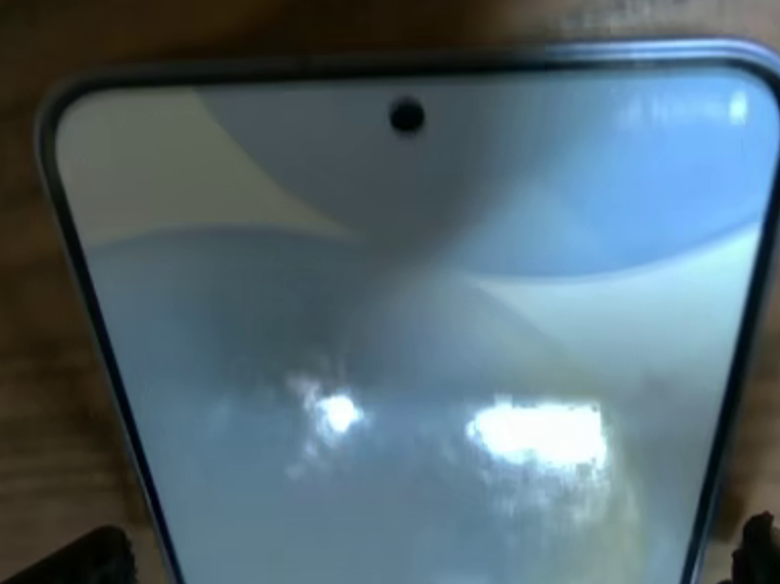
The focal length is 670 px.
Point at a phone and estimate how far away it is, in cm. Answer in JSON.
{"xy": [421, 254], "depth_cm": 7.3}
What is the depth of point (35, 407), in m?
0.091
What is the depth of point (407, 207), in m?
0.071
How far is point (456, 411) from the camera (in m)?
0.082
